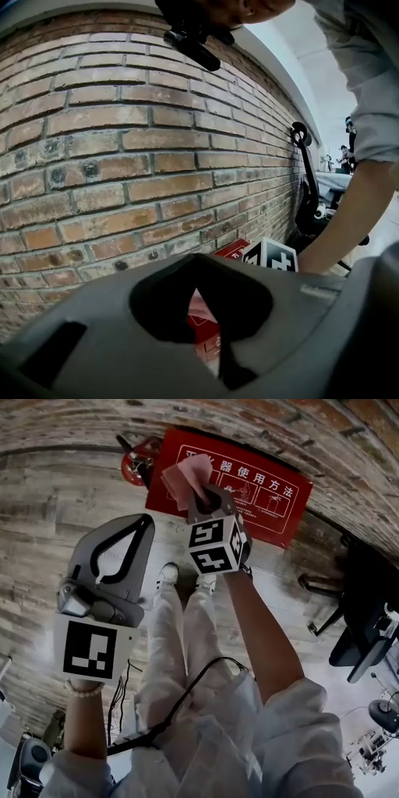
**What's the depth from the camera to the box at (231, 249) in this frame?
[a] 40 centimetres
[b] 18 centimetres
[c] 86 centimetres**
a

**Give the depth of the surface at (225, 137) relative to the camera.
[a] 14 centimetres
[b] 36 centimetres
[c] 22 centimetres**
b

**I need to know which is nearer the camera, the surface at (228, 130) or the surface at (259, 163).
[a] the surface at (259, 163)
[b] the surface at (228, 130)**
b

